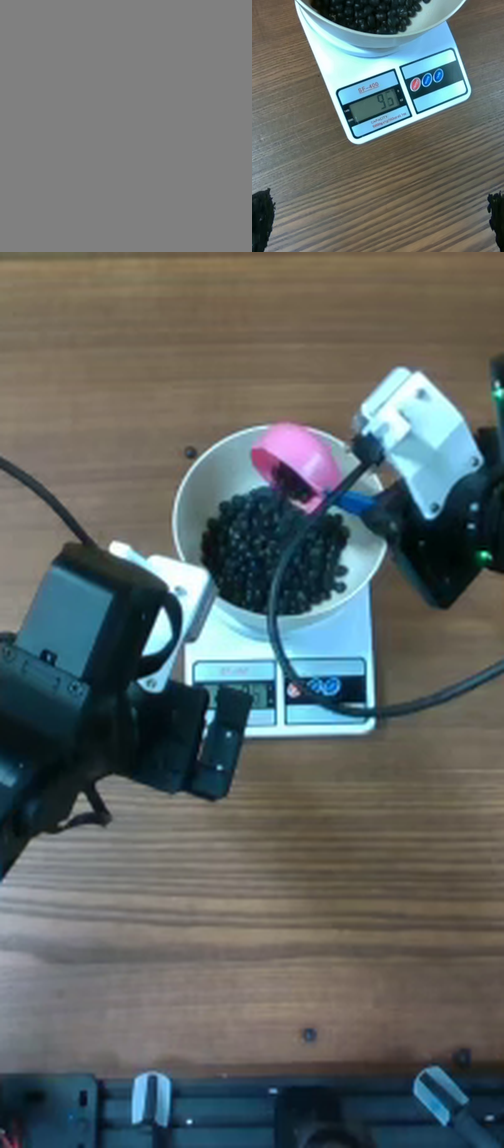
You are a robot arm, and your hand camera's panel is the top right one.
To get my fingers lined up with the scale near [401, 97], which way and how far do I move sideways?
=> Right by 1.5 cm.
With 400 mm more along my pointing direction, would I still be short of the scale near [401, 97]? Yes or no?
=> No.
